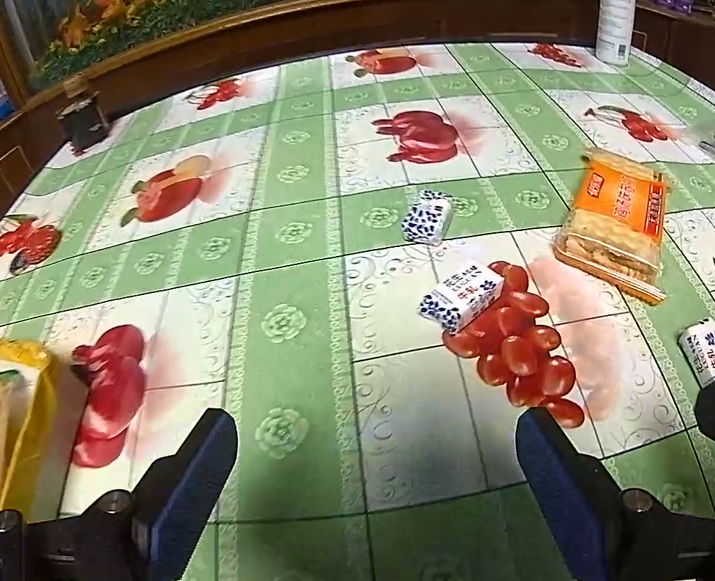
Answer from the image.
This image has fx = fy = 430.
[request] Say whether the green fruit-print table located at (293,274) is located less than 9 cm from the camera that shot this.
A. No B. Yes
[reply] A
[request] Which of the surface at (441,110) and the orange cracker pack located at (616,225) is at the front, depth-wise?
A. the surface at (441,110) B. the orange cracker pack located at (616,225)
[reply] B
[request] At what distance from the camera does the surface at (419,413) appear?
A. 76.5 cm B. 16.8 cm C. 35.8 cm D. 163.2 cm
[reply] B
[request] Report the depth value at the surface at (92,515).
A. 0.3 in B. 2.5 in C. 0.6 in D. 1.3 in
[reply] B
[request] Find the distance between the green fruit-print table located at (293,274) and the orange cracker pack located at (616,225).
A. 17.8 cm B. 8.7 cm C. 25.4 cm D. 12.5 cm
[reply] A
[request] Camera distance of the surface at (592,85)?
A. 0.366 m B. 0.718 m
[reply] A
